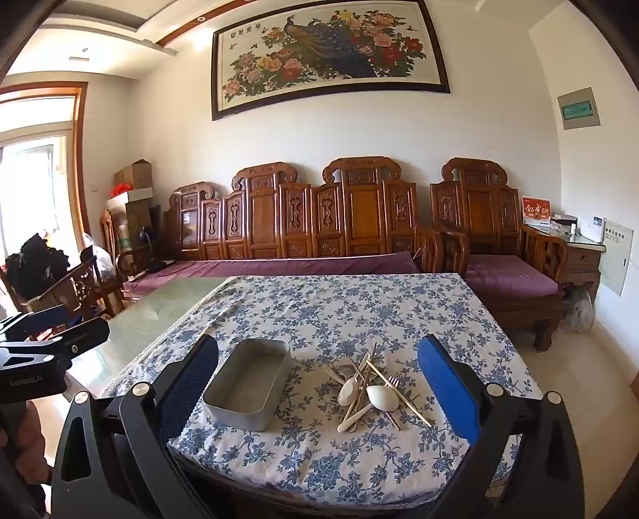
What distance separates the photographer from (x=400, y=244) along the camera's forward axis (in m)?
1.519

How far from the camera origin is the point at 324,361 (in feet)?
1.716

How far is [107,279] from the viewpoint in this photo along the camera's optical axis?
1444 mm

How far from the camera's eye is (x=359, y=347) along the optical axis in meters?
0.553

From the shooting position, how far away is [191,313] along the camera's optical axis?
772 millimetres

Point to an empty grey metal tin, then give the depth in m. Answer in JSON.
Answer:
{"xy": [250, 383], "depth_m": 0.462}

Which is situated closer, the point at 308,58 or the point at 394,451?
the point at 394,451

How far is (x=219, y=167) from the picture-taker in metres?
1.742

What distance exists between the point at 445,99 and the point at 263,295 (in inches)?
67.48

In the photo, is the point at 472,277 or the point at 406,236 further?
the point at 406,236

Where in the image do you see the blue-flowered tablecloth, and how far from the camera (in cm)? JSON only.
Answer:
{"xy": [340, 311], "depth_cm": 72.5}

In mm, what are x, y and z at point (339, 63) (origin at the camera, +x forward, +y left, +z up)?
(1286, -153, 1460)

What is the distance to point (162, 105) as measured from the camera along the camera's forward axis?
162.4 centimetres

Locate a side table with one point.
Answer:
(579, 248)

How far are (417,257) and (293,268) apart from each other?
0.743 metres

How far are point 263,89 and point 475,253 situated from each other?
1.910m

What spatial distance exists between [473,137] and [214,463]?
202.0 cm

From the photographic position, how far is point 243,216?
1.748 metres

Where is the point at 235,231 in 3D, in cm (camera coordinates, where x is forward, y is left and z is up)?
(177.6, 62.2, 28.6)

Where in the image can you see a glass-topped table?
(168, 308)

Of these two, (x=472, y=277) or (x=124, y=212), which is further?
(x=124, y=212)
